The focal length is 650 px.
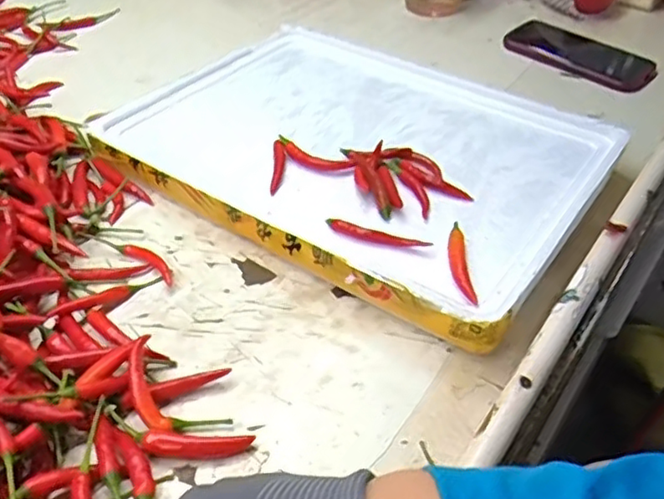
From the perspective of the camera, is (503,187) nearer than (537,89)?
Yes

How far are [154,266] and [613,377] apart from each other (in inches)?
41.40

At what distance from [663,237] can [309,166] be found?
572mm

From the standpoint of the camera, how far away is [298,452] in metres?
0.381

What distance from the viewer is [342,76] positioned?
0.676 meters

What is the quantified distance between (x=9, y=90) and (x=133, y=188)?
171 millimetres

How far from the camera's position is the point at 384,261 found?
0.465 metres

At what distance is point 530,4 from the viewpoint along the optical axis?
883 mm

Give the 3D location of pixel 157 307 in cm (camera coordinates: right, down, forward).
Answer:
(-12.5, 4.2, 46.1)

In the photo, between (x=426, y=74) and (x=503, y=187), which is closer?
(x=503, y=187)

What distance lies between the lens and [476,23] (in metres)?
0.838

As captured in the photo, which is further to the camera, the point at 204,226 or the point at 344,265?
the point at 204,226

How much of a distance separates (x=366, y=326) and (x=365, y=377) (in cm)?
4.5

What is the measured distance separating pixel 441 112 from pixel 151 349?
1.191 feet

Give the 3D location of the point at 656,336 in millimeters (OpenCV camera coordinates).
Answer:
(630, 169, 1252)

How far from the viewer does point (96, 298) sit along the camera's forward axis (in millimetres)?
454

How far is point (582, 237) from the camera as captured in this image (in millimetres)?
515

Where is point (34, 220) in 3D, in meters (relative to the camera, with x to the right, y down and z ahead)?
(-0.220, -0.021, 0.478)

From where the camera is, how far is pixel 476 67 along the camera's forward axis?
85.3cm

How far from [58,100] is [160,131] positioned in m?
0.156

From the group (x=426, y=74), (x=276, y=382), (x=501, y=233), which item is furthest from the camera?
(x=426, y=74)

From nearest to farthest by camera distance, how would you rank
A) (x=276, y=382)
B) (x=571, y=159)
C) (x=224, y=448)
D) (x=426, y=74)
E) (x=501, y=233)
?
(x=224, y=448), (x=276, y=382), (x=501, y=233), (x=571, y=159), (x=426, y=74)

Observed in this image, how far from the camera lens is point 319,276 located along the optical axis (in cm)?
47.7
